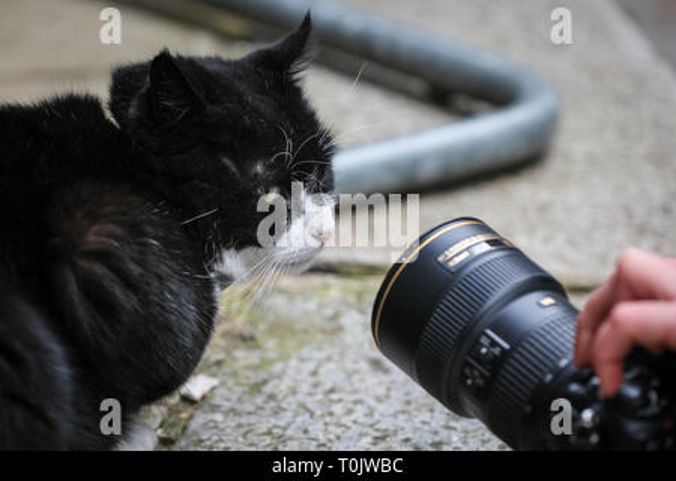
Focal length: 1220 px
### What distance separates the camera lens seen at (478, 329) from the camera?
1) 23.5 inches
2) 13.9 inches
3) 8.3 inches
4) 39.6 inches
1) 23.5 inches

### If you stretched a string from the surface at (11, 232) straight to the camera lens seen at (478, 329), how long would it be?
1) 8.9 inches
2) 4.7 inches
1) 8.9 inches

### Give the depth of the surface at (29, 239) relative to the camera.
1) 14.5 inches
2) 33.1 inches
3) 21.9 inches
3) 21.9 inches

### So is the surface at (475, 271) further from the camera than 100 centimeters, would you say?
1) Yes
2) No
2) No

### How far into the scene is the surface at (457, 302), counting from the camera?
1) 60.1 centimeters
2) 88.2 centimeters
1) 60.1 centimeters

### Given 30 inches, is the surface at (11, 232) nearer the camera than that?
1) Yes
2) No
1) Yes

